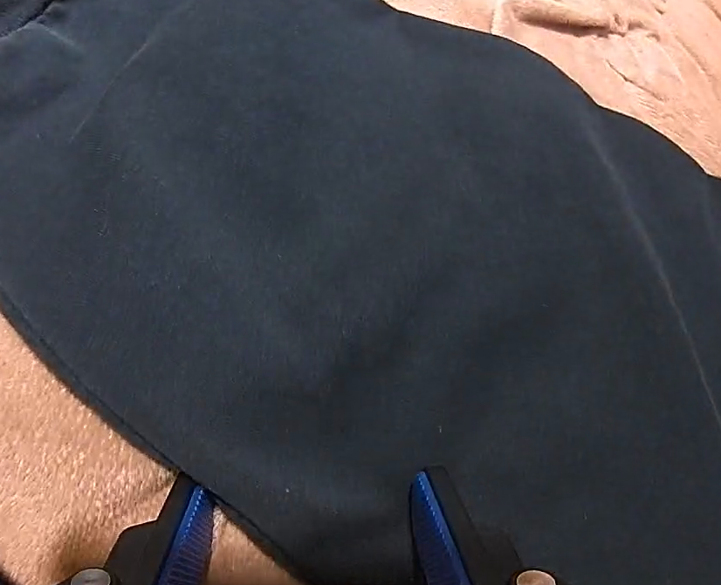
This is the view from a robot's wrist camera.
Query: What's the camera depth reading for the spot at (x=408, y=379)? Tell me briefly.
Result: About 11.7 cm.
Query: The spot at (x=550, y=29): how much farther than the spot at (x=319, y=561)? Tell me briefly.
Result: By about 10.5 cm.
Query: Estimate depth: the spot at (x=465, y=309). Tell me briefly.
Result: It's roughly 12.6 cm from the lens.
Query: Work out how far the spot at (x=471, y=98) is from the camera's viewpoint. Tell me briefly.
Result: The depth is 15.5 cm.
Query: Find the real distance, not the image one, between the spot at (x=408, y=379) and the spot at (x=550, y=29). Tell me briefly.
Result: That's roughly 17.5 cm.
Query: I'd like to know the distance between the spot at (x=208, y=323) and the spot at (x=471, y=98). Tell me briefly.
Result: Straight line: 10.3 cm.
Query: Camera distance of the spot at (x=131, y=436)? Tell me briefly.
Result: About 10.3 cm from the camera.
